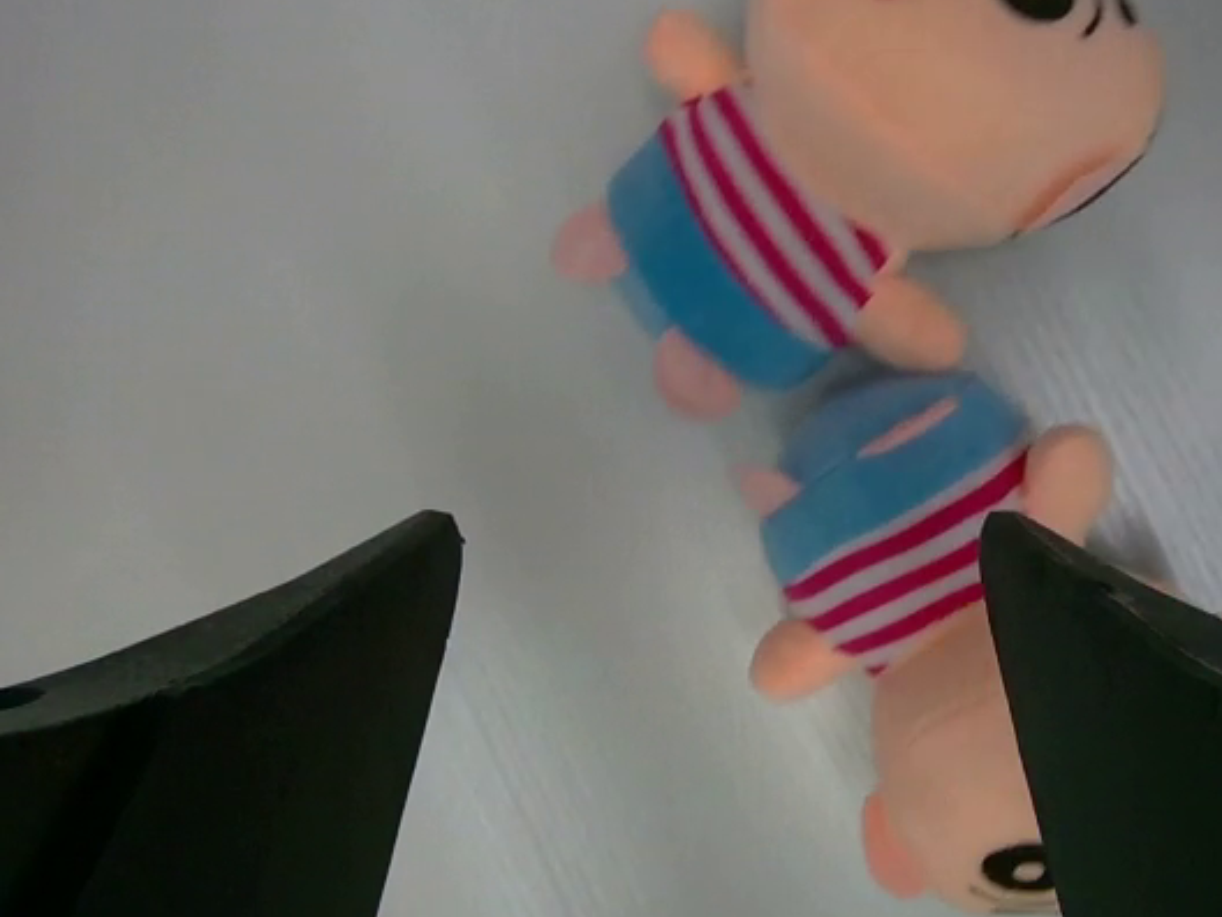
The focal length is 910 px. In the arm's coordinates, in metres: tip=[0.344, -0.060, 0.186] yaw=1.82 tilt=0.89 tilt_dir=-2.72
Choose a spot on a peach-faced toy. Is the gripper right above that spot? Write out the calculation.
Peach-faced toy: pixel (875, 501)
Going straight down, the gripper lands at: (805, 475)
Offset right in the picture ≈ 0.021 m
Offset up in the picture ≈ -0.006 m
Picture right, in the arm's axes = (cos(yaw), sin(yaw)) = (cos(1.82), sin(1.82)) = (-0.247, 0.969)
Picture up, in the arm's axes = (-sin(yaw), cos(yaw)) = (-0.969, -0.247)
Move = offset right × picture right + offset up × picture up = 0.021 × (-0.247, 0.969) + (-0.006) × (-0.969, -0.247) = (0.001, 0.022) m
Target = tip + move = (0.344, -0.060) + (0.001, 0.022) = (0.345, -0.038) m
Length of the move = √(0.001² + 0.022²) = 0.022 m
Lined up (within 0.02 m)? 0.022 ≥ 0.02, so no
